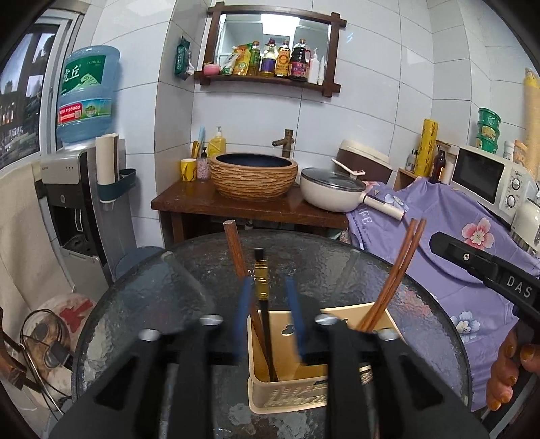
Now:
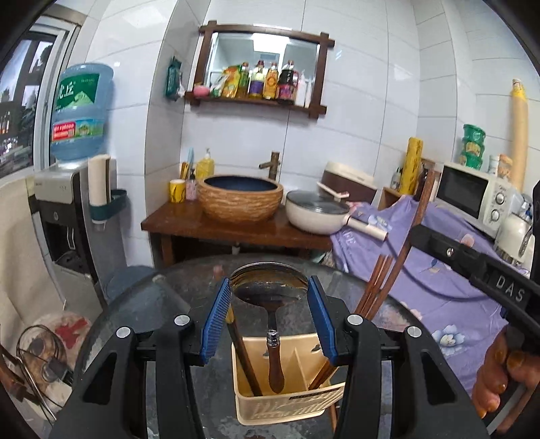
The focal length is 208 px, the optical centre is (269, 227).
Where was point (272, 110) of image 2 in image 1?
[285, 88]
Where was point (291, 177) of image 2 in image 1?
[305, 155]
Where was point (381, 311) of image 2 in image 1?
[401, 290]
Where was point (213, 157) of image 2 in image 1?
[225, 136]
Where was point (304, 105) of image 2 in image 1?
[317, 83]
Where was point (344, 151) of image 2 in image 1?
[358, 130]
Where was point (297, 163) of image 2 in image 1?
[311, 141]
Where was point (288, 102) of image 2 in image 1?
[301, 79]
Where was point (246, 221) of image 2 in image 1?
[260, 197]
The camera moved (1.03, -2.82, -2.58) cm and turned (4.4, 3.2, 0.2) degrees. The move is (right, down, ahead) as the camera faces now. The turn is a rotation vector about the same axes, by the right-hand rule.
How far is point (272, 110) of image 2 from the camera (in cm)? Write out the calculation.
Match in image 1: (285, 88)
Lens distortion: too large to triangulate
Depth ≈ 101.5 cm
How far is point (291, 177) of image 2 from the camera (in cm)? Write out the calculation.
Match in image 1: (305, 155)
Lens distortion: small
With the camera's turn undone = (305, 155) rotated by (-4.4, -3.2, -0.2) degrees = (292, 173)
Shift in y = 173 - 177 = -4 px, too small to triangulate
Depth ≈ 117.0 cm
